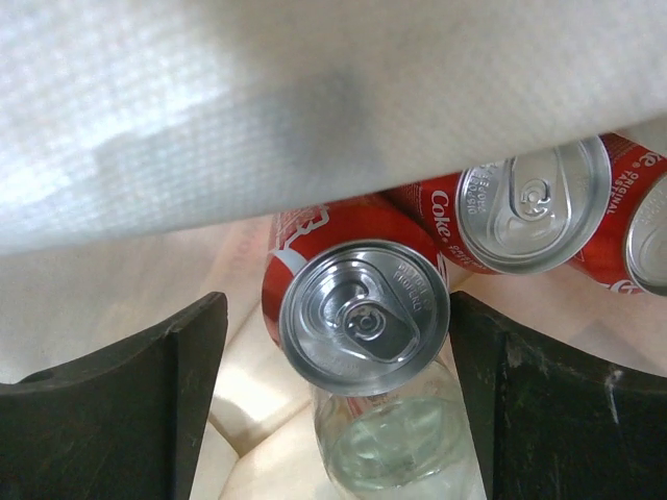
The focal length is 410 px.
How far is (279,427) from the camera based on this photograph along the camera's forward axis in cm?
26.2

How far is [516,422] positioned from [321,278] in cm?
6.2

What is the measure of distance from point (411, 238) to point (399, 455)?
0.083 meters

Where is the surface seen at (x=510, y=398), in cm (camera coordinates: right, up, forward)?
(4.0, -3.4, 9.7)

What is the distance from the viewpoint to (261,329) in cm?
25.1

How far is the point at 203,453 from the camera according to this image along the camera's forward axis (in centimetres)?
23.7

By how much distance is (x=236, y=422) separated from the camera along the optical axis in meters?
0.266

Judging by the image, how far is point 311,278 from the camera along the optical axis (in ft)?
0.394

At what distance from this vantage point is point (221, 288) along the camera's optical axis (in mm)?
230

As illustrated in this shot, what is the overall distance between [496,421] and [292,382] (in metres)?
0.179

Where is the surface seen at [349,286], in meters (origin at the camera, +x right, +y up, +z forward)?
(0.003, -0.009, 0.123)

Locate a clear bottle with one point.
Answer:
[391, 443]

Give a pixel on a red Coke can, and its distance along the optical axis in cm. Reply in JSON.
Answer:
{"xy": [360, 313], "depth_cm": 12.4}

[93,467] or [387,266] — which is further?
[387,266]

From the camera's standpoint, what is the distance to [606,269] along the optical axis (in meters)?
0.155

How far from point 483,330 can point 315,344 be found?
0.164ft

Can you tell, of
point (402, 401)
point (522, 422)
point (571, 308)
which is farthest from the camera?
point (571, 308)

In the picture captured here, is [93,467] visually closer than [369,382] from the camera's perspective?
Yes

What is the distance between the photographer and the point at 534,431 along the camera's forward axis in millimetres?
85
